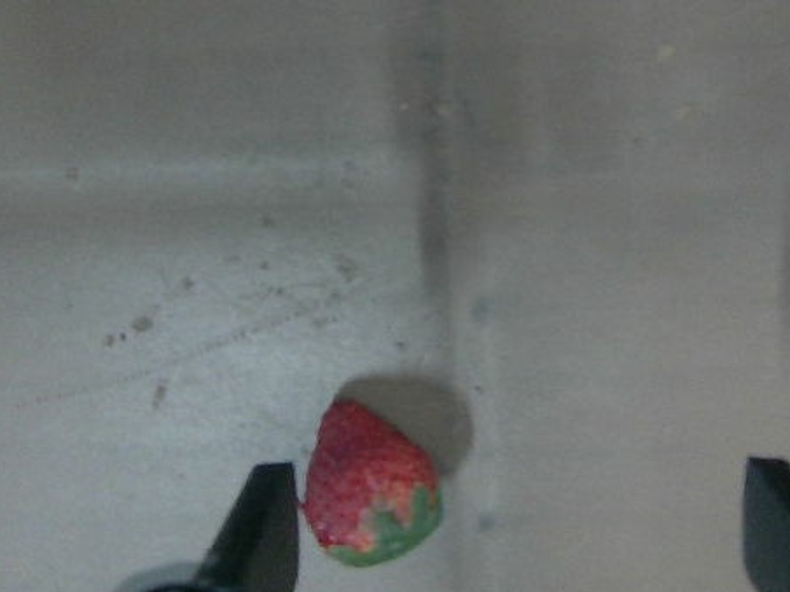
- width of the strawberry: 0.033 m
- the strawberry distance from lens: 0.185 m
